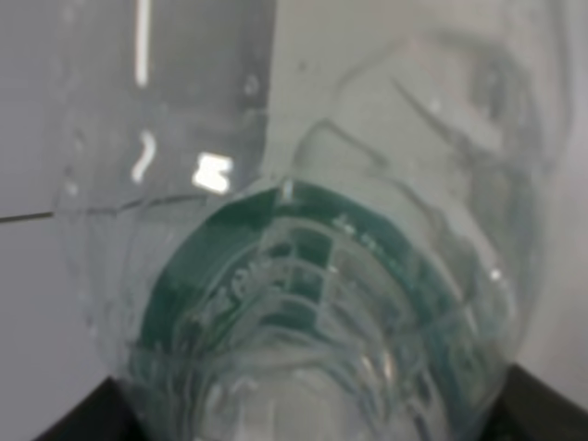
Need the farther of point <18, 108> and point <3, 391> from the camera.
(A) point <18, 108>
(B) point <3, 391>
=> B
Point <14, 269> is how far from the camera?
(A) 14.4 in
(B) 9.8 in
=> A
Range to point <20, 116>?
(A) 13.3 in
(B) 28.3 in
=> A
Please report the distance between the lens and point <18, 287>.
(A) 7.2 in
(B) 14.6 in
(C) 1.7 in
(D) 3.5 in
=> B
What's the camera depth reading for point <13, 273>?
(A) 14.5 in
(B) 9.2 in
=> A
